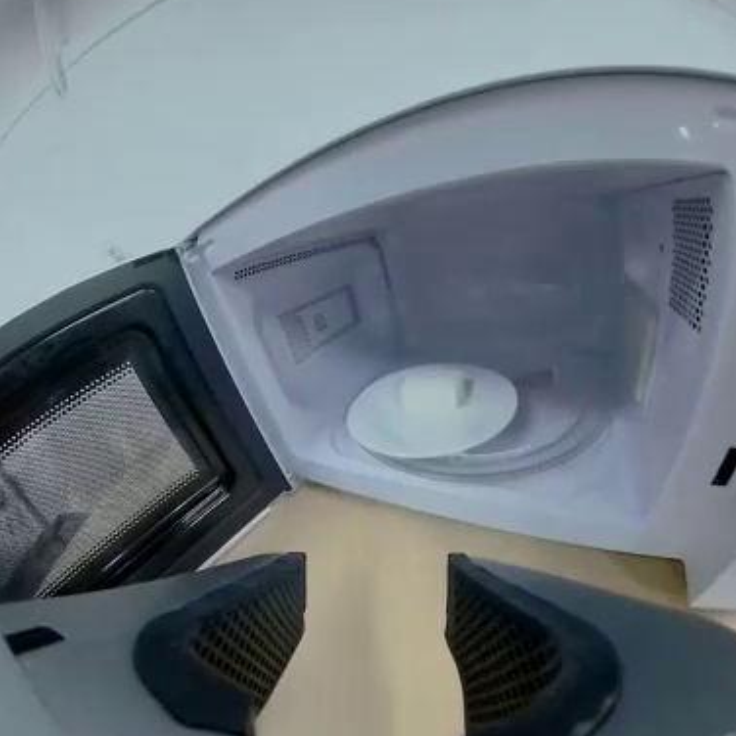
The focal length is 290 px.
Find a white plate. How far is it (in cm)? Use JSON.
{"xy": [435, 406], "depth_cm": 25.6}
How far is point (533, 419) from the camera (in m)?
0.237
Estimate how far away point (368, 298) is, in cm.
38.4
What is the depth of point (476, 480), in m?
0.204
